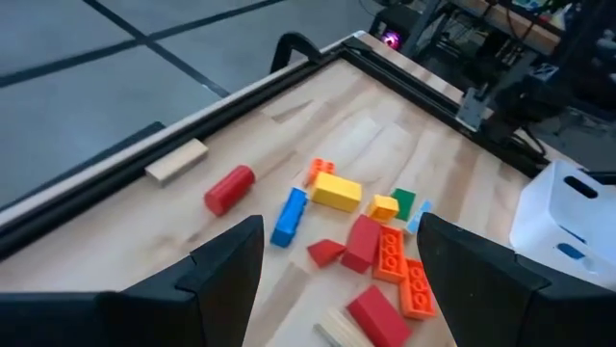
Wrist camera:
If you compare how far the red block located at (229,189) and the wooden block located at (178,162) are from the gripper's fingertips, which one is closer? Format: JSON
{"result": "red block"}
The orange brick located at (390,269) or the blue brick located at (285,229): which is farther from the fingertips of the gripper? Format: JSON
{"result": "orange brick"}
